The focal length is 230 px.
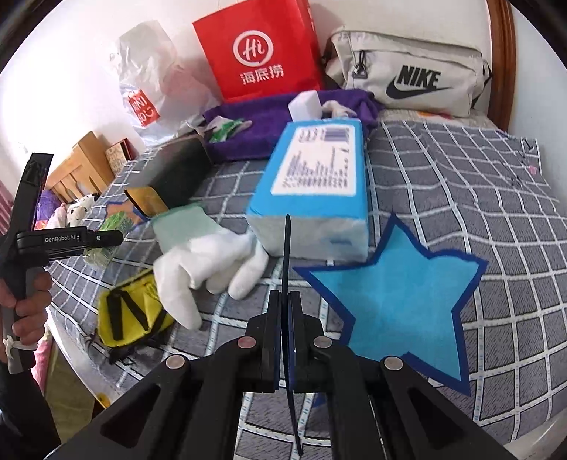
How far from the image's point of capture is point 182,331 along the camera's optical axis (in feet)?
0.570

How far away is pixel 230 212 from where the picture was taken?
0.259 m

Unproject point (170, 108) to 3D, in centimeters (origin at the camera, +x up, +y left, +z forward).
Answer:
(27.9, 25.6, 41.6)

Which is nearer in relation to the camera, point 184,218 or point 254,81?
point 184,218

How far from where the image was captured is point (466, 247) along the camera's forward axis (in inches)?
5.81

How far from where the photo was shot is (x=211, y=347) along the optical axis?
159mm

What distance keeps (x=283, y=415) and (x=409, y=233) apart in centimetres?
18.1

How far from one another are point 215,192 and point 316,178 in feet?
0.560

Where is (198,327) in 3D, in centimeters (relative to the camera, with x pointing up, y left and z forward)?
(-8.2, 7.1, 17.0)

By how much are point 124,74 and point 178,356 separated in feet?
1.907

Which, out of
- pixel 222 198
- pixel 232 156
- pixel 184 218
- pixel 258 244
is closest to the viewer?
pixel 258 244

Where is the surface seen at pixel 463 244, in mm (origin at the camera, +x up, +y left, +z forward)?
(-11, -153, 149)

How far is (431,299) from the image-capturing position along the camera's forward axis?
137mm

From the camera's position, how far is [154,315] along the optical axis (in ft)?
0.552

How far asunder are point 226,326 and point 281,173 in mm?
134

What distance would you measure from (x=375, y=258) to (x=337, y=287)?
4.1 cm

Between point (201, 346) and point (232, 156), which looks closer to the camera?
point (201, 346)

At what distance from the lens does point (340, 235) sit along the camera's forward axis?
0.522 ft

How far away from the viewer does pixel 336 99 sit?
0.384 meters

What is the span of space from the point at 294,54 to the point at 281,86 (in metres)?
0.081

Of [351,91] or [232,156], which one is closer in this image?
[232,156]

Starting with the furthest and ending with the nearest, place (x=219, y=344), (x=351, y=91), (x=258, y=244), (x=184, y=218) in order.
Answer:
(x=351, y=91) → (x=184, y=218) → (x=258, y=244) → (x=219, y=344)

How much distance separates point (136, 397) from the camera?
4.3 centimetres
